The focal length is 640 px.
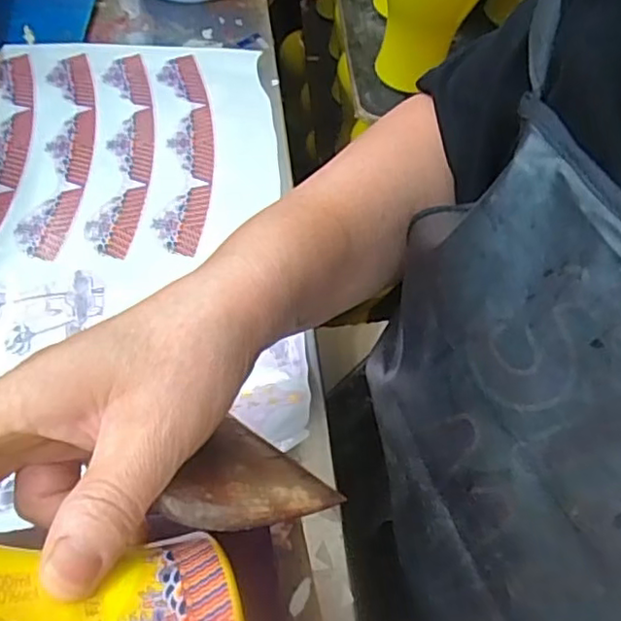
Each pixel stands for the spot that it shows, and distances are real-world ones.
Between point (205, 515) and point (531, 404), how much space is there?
0.365ft

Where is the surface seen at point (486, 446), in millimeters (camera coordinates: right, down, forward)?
(59, 45, 224)

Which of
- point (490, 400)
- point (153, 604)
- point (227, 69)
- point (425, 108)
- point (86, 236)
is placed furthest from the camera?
point (227, 69)

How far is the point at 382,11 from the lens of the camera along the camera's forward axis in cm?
73.2

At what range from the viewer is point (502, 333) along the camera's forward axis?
22.1 centimetres

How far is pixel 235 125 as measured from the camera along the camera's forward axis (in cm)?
48.7

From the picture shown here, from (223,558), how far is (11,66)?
17.80 inches

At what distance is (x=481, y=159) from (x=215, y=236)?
0.193 metres

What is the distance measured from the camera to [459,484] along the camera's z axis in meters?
0.237

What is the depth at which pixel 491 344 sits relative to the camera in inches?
8.81

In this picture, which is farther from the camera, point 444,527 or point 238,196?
point 238,196

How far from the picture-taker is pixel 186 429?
8.47 inches

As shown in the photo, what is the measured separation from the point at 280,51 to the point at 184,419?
116.9 cm

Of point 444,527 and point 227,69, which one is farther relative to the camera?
point 227,69

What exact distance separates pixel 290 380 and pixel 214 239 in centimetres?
11.6

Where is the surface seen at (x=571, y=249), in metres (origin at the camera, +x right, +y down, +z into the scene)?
(0.082, -0.020, 0.207)

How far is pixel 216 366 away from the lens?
224 mm

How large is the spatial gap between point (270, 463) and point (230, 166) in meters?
0.277

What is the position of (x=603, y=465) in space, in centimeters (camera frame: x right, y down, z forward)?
(8.4, 4.4, 19.4)

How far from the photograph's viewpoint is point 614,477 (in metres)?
0.192

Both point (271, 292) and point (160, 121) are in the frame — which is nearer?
point (271, 292)

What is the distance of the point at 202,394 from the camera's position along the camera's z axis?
0.722ft

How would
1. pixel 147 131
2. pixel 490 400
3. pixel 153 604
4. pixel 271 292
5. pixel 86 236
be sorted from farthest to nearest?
pixel 147 131
pixel 86 236
pixel 271 292
pixel 490 400
pixel 153 604
